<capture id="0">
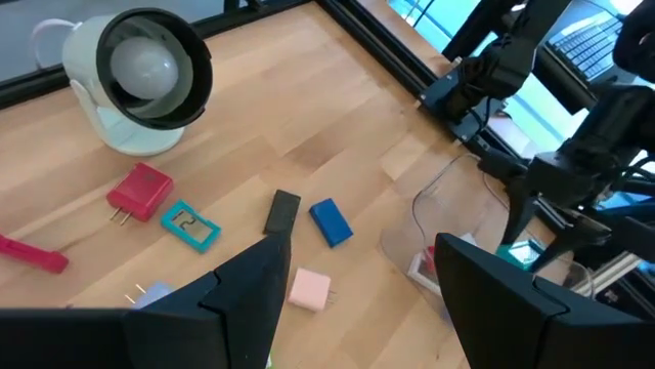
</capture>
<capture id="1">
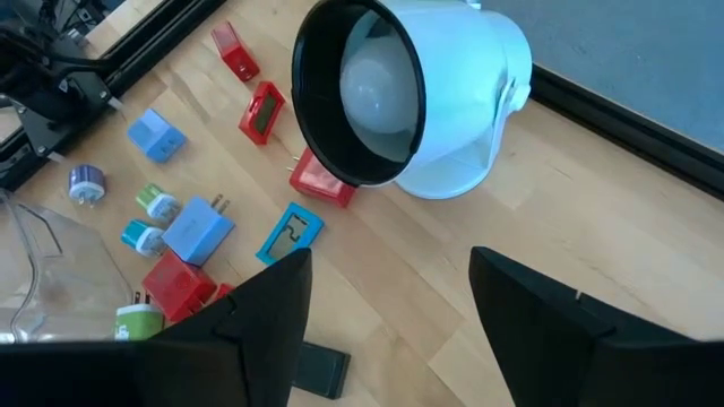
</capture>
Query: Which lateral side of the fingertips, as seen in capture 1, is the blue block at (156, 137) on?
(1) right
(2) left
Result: 2
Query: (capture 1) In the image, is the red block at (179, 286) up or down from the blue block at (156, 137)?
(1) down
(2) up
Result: 1
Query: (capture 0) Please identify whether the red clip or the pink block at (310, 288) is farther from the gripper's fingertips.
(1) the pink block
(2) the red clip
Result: 2
